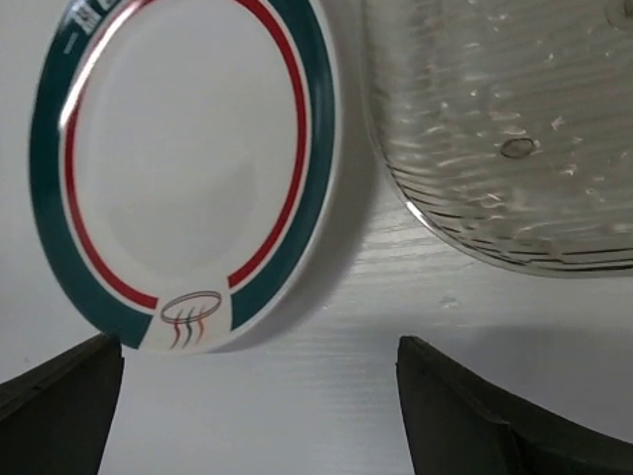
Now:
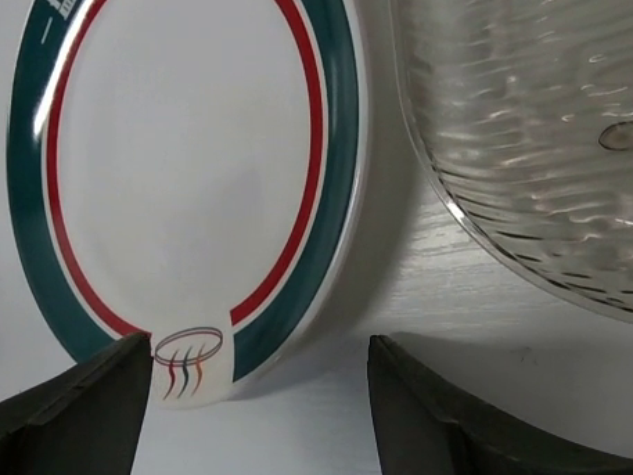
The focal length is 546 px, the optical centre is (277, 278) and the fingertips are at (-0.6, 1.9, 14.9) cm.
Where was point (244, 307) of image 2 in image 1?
[239, 274]
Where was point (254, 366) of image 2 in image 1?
[247, 318]
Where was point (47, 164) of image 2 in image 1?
[67, 154]
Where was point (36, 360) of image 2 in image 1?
[44, 332]
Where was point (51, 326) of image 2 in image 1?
[68, 293]
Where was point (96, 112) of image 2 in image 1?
[113, 113]
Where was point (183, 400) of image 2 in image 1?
[187, 349]
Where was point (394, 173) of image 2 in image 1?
[359, 171]
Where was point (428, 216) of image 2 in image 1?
[384, 203]
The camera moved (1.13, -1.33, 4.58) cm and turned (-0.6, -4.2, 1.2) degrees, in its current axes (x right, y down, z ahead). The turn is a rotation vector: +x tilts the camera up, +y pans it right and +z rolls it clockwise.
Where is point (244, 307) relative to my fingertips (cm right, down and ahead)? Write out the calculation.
Match in image 1: (239, 274)
Lens distortion: small
Corrected for the turn = (239, 274) rotated by (0.6, 4.2, -1.2) degrees = (279, 269)
Parallax in y = 269 − 307 = -38 px
Pixels from centre = 269 − 278 = -9 px
Depth = (focal length × move down − pixels from centre × move ahead) / parallax = (546 × (-1.33) − (-9) × 4.58) / (-38) = (-726.18 − (-41.22)) / (-38) = -684.96 / (-38) = 18.0 cm
Right of the camera = (x − centre x) × depth / focal length = (244 − 277) × 18.0 / 546 = -1.1 cm
Down from the camera = (y − centre y) × depth / focal length = (307 − 278) × 18.0 / 546 = 1.0 cm
Offset = (right, down, depth) − fingertips = (-1.1, 1.0, 18.0) − (-0.6, 1.9, 14.9) = (-0.5, -0.9, 3.1) cm
Would the fingertips close on that exact spot? no
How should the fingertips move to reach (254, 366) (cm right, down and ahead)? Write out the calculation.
Match in image 1: (247, 318)
Lens distortion: small
Corrected for the turn = (247, 318) rotated by (0.6, 4.2, -1.2) degrees = (288, 312)
Parallax in y = 312 − 366 = -54 px
Pixels from centre = 312 − 278 = 34 px
Depth = (focal length × move down − pixels from centre × move ahead) / parallax = (546 × (-1.33) − 34 × 4.58) / (-54) = (-726.18 − 155.72) / (-54) = -881.9 / (-54) = 16.3 cm
Right of the camera = (x − centre x) × depth / focal length = (254 − 277) × 16.3 / 546 = -0.7 cm
Down from the camera = (y − centre y) × depth / focal length = (366 − 278) × 16.3 / 546 = 2.6 cm
Offset = (right, down, depth) − fingertips = (-0.7, 2.6, 16.3) − (-0.6, 1.9, 14.9) = (-0.1, 0.7, 1.4) cm
Would the fingertips close on that exact spot? maybe
